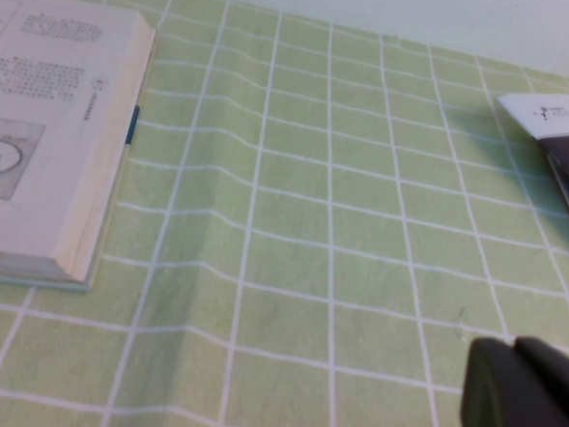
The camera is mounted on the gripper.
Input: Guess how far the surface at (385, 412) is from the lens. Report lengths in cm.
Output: 26.0 cm
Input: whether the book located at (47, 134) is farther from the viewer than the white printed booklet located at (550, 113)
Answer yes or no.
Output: No
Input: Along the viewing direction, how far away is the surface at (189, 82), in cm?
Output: 42.0 cm
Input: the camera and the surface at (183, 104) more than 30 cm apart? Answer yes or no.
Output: Yes
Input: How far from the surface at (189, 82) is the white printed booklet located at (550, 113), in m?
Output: 0.282 m
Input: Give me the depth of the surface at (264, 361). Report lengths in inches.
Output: 10.3 in
